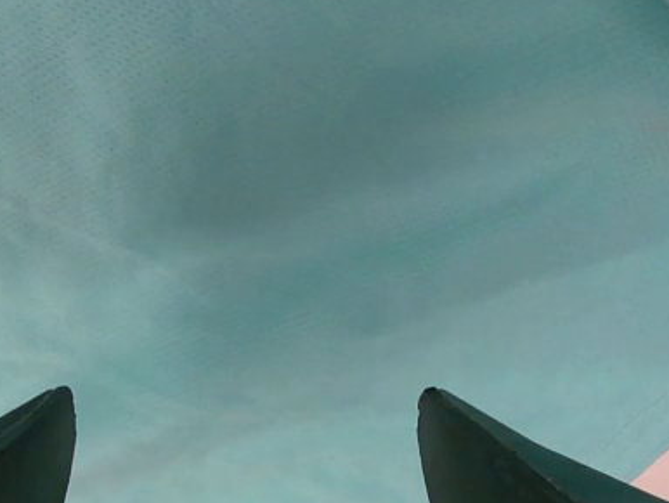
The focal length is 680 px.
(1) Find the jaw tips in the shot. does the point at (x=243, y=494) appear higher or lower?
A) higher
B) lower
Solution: B)
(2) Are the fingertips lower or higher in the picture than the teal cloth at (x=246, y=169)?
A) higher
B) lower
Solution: B)
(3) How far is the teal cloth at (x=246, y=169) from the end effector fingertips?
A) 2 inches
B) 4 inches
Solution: A)
